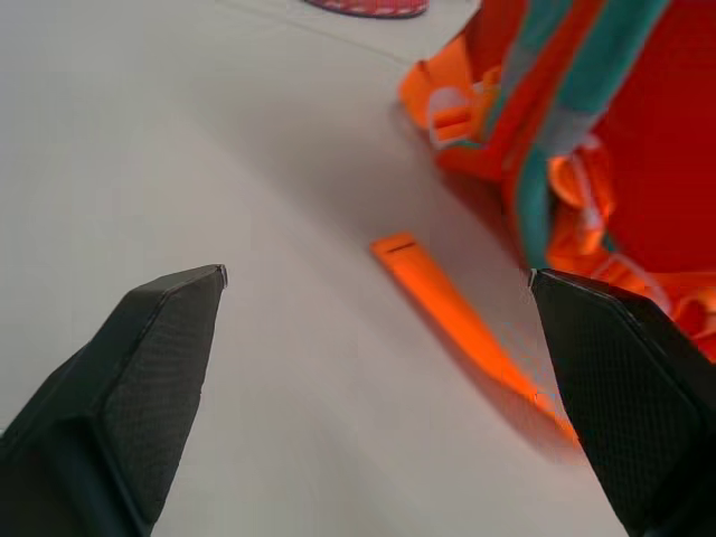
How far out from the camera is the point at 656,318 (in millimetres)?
69

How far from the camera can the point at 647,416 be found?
0.06 m

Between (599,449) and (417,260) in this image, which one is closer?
(599,449)

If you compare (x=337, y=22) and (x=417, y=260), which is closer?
(x=417, y=260)

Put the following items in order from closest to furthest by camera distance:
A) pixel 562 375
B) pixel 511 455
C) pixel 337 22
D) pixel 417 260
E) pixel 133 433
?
pixel 133 433, pixel 562 375, pixel 511 455, pixel 417 260, pixel 337 22

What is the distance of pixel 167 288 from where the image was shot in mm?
76

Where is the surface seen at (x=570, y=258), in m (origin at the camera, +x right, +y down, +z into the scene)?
(0.100, -0.004, 0.201)

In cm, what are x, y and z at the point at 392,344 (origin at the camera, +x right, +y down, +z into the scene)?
(1.7, 3.2, 18.4)

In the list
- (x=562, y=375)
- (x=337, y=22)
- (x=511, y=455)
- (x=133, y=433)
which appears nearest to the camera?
(x=133, y=433)

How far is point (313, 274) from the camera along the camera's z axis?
20.3 cm

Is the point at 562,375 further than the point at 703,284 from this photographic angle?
No

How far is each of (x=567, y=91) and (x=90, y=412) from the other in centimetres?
16.9

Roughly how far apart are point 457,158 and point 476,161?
0.02 meters

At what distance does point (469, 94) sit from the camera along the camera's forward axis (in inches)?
10.17

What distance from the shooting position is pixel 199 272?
94 mm

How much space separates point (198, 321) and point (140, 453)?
0.092 ft

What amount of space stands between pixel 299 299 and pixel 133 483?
0.429 feet

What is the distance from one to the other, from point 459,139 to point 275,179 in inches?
4.10

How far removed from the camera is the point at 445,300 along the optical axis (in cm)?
20.3

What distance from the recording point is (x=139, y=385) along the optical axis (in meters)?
0.06

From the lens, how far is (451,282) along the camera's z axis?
21.1cm

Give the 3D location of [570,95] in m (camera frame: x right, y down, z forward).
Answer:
(0.077, -0.061, 0.155)

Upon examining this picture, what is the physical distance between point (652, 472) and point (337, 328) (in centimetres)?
13.2
